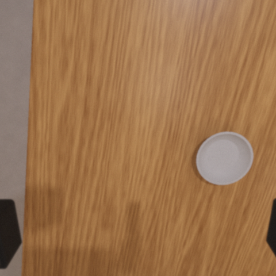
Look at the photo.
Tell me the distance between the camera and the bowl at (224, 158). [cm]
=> Approximately 37.5 cm.
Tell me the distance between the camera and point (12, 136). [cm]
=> Approximately 124.9 cm.
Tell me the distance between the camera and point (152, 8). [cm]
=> Approximately 32.3 cm.
